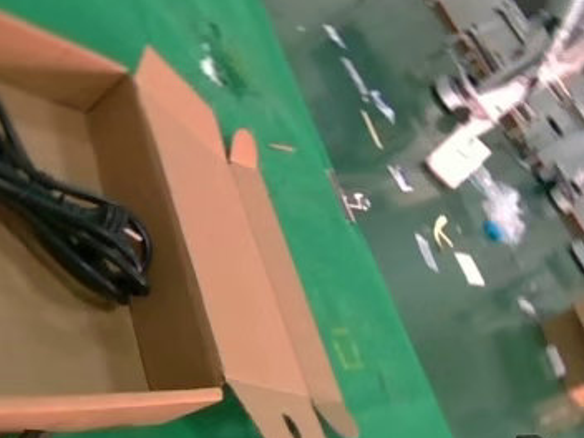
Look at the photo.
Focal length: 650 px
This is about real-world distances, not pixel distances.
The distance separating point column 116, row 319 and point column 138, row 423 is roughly 2.6 inches.
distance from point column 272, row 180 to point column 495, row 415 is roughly 106.5 inches
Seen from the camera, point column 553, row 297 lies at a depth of 199.0 inches.
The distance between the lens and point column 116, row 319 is 16.0 inches.
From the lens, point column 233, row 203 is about 22.7 inches away.
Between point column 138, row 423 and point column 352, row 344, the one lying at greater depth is point column 352, row 344.
